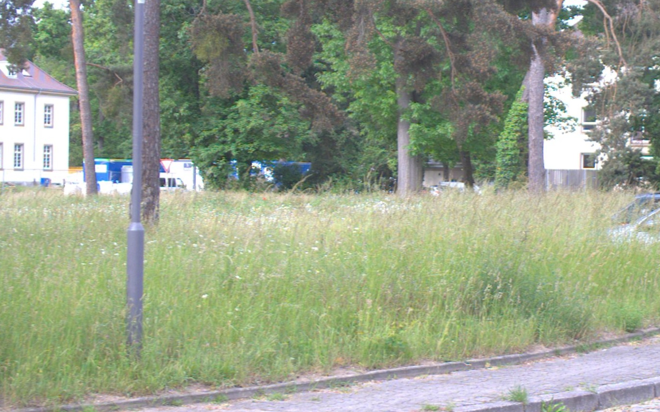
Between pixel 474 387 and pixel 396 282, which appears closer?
pixel 474 387

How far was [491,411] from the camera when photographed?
444 inches

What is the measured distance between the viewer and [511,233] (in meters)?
16.0

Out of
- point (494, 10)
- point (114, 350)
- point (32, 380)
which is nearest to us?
point (32, 380)

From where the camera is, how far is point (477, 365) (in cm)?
1311

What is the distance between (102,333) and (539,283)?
4852mm

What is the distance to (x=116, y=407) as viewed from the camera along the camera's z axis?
10.5m

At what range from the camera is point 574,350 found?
562 inches

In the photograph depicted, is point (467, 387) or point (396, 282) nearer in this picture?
point (467, 387)

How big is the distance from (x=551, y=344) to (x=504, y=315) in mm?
465

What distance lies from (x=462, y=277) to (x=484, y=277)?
0.66ft

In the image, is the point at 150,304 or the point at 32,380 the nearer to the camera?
the point at 32,380

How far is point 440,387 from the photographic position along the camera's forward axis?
1236 centimetres

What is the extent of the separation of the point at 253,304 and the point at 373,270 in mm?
3106

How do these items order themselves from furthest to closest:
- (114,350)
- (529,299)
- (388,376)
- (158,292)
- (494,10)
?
(494,10) → (529,299) → (158,292) → (388,376) → (114,350)

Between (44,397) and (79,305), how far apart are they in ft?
4.38

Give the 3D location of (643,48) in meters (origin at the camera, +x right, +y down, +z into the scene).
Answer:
(13.59, -6.79, 72.32)

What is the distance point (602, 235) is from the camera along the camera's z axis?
1676 centimetres

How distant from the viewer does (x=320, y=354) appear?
40.0ft

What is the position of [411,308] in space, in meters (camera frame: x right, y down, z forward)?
(0.66, 0.84, 13.70)

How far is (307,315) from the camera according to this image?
1273 centimetres

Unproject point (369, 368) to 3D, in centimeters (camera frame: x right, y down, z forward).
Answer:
(30, 120, 1239)

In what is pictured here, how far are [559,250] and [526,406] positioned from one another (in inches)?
175
